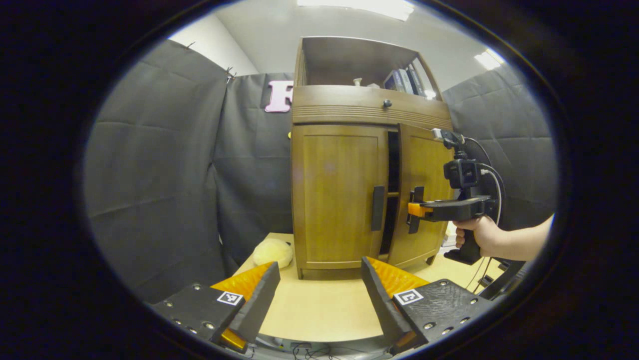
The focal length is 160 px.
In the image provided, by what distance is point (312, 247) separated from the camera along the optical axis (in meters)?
0.467

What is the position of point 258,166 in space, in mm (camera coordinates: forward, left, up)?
(1060, 424, 132)

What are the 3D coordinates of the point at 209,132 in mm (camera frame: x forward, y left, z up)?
(901, 787, 414)

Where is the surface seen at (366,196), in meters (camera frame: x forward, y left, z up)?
(0.444, -0.138, -0.045)

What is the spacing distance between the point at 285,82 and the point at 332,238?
127.4 cm

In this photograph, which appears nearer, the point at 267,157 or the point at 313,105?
the point at 313,105

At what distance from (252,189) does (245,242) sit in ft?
1.629

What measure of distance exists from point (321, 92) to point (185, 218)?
998 millimetres

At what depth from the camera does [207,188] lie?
905 mm

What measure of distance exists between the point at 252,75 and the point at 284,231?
147.4 cm

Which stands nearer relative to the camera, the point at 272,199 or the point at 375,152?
the point at 375,152

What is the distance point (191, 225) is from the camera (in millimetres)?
711

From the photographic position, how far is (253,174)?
106.1cm

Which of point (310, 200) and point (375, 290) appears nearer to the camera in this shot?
point (375, 290)

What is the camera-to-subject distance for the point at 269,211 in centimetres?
109.8

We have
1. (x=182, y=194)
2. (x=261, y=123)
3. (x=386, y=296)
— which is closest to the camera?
(x=386, y=296)

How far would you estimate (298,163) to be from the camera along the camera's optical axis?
432 mm

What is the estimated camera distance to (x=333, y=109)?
1.357 ft

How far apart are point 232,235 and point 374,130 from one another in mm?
1256

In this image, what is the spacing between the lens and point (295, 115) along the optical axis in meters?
0.415

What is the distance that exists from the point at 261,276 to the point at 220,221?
1223 millimetres

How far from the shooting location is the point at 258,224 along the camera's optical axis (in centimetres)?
110.0

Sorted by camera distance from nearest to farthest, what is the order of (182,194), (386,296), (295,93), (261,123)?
(386,296), (295,93), (182,194), (261,123)
